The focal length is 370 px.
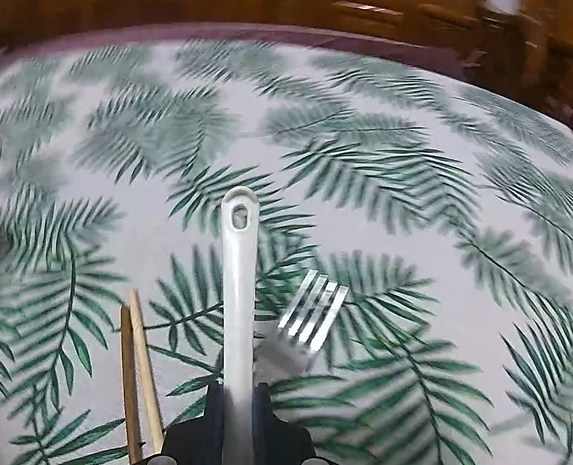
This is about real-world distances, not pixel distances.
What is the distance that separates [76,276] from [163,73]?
35.1 centimetres

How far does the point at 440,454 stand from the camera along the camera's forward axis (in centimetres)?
14.4

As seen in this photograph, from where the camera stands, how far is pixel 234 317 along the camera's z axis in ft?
0.444

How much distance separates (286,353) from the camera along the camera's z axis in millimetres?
180

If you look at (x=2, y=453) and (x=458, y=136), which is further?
(x=458, y=136)

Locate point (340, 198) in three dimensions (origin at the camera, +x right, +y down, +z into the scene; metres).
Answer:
(0.039, -0.025, 0.269)

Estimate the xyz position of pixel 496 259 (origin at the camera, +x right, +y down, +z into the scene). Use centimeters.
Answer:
(15.1, 1.2, 23.7)

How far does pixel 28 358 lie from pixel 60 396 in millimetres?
37

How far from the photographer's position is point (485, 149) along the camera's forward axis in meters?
0.347

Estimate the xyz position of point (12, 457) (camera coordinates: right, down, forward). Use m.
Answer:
(-0.139, 0.110, 0.125)

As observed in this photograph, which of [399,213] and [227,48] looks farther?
[227,48]

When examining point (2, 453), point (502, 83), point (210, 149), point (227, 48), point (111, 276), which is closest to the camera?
point (2, 453)

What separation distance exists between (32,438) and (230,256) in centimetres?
14.1

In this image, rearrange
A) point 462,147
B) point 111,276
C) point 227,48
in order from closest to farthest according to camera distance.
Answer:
point 111,276, point 462,147, point 227,48

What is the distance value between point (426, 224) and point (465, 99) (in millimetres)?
295

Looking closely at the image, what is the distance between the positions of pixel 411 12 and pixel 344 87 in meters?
0.792

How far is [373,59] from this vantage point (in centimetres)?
51.2

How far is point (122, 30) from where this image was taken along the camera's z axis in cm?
116.7

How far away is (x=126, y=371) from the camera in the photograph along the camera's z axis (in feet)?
0.543

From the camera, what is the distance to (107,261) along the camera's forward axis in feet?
0.723

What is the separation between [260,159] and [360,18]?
960 millimetres

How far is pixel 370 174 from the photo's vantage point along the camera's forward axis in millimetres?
292
